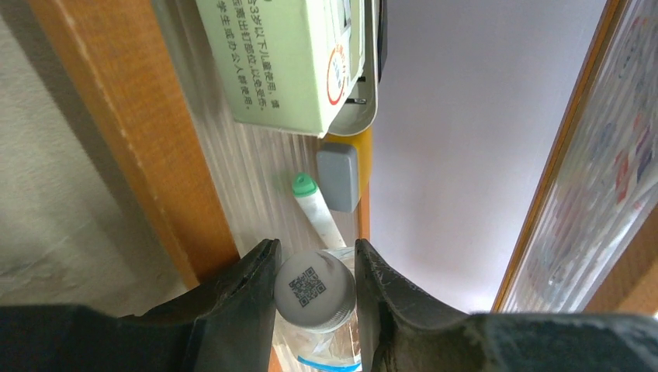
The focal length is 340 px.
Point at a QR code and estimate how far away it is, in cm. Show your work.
Pixel: (307, 286)
Opposite edges: (295, 294), (319, 278)
Size in pixels = sqrt((319 - 295)^2 + (294 - 278)^2) = 29 px
Real size: about 1.1 cm
Depth = focal length * real size / size in pixels = 340 * 1.1 / 29 = 12.9 cm
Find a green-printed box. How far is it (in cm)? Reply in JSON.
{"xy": [286, 43], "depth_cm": 8.4}
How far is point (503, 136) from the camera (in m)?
0.30
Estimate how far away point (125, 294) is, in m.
0.11
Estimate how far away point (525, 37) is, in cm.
26.0
